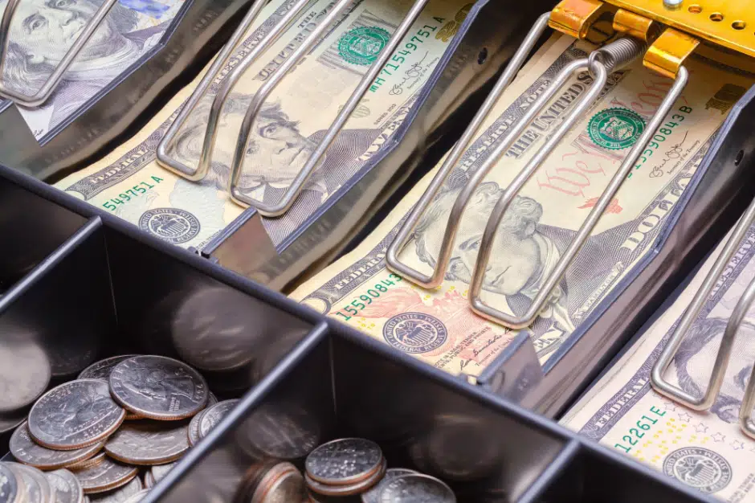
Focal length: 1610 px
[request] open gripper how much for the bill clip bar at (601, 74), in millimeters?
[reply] The bill clip bar at (601, 74): about 43 millimeters.
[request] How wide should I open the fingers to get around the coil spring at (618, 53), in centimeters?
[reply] I'd estimate 0.8 centimeters.
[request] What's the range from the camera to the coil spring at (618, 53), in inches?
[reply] 18.2 inches, roughly.
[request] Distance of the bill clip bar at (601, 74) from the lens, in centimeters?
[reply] About 45.2 centimeters from the camera.
